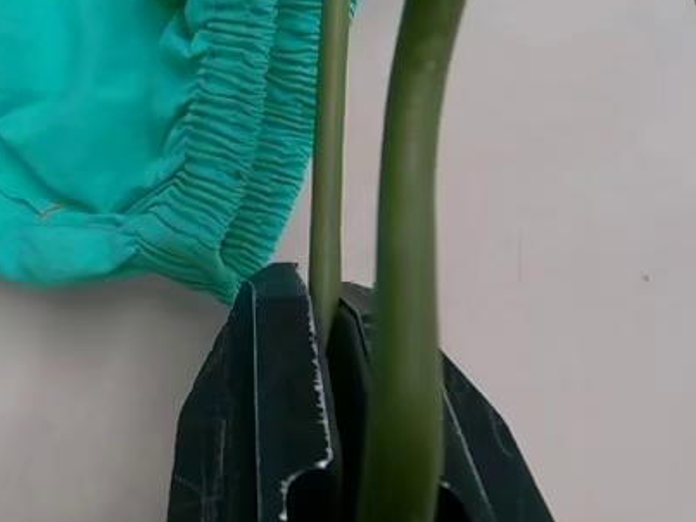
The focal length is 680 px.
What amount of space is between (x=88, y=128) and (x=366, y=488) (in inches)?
4.46

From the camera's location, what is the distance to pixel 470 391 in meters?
0.07

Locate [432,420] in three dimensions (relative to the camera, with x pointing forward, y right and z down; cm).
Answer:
(6.3, 0.8, 1.4)

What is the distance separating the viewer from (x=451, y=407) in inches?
2.69

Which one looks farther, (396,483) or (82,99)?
(82,99)

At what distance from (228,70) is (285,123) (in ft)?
0.05

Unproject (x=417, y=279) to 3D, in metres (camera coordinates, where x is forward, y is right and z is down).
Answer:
(0.065, 0.006, 0.002)

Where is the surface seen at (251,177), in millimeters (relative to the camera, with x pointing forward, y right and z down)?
(127, -18, -16)

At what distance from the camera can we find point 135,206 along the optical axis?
0.14 meters

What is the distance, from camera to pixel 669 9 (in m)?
0.32

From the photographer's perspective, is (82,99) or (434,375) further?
(82,99)

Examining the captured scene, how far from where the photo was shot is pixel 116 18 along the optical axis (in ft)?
0.49

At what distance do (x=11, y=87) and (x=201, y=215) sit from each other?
0.203 ft

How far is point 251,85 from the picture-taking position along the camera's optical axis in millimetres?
123

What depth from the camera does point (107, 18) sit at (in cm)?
15.0

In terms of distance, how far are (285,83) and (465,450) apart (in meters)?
0.08

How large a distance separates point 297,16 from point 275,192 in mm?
33

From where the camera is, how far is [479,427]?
6.8 cm

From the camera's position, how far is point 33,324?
0.18 metres

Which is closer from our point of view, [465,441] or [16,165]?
[465,441]
